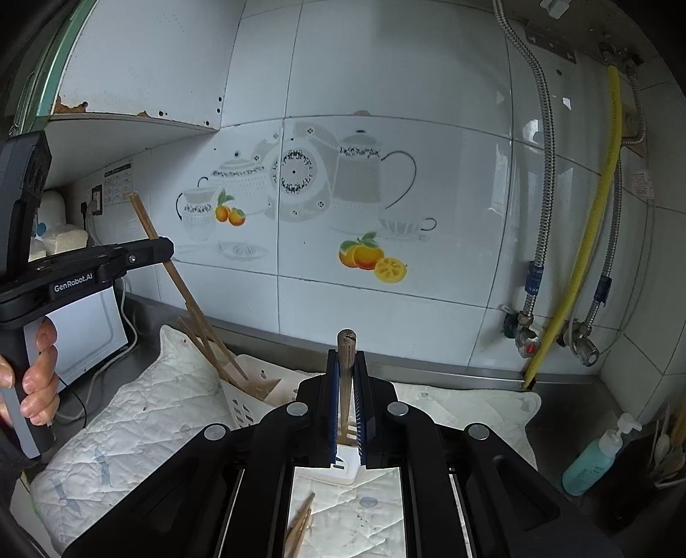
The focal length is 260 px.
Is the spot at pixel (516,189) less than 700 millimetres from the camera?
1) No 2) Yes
2
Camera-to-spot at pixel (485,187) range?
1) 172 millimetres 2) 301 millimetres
2
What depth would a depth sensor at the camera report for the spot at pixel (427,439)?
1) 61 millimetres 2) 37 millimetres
1
